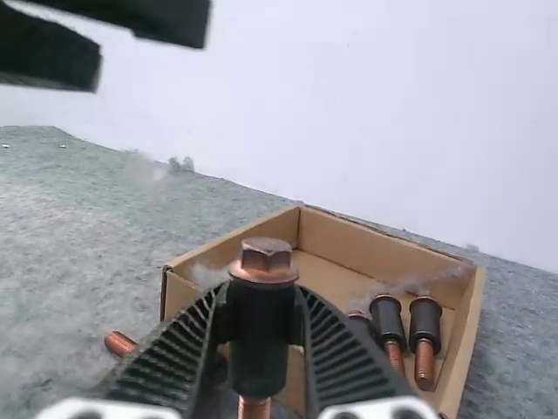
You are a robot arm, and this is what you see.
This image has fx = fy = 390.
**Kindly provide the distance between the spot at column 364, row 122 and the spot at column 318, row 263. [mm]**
about 166mm

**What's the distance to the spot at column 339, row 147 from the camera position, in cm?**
about 42.9cm

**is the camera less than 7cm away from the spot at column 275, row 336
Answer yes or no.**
no

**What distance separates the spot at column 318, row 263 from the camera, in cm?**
about 33.1cm

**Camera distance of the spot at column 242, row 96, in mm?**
about 463mm

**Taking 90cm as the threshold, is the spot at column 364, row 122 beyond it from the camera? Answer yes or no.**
no

